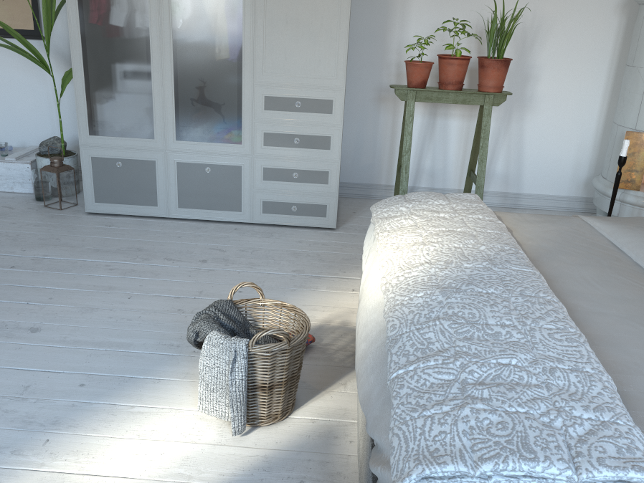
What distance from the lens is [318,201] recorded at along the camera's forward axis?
139 inches

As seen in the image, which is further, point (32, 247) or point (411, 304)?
point (32, 247)

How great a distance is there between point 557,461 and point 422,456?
0.19m

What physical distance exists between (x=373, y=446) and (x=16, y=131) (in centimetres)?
381

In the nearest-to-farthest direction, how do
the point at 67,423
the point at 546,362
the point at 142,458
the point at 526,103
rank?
the point at 546,362 < the point at 142,458 < the point at 67,423 < the point at 526,103

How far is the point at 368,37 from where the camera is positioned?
3.94 m

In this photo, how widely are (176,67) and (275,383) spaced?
15.9ft

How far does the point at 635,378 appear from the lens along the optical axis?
1.19 metres

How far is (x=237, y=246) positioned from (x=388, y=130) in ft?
4.67

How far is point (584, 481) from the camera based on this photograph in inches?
34.2

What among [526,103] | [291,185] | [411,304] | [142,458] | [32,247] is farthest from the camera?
[526,103]

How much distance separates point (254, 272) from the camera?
2.96 m

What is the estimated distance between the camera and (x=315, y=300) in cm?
272

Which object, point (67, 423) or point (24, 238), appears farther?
point (24, 238)

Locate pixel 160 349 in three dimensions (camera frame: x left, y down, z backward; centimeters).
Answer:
(58, 39, -226)

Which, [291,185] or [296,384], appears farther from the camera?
[291,185]

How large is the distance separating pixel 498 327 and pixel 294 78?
7.74 ft

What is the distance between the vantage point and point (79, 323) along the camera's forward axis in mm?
2413

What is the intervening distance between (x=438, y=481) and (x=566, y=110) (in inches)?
142

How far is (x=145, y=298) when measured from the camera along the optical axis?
8.68 feet

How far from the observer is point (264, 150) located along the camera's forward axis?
3449 millimetres

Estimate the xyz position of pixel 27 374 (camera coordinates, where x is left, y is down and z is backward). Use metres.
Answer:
(0.97, 0.44, -2.07)

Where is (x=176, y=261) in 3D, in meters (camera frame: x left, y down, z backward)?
(0.70, 0.09, -3.04)
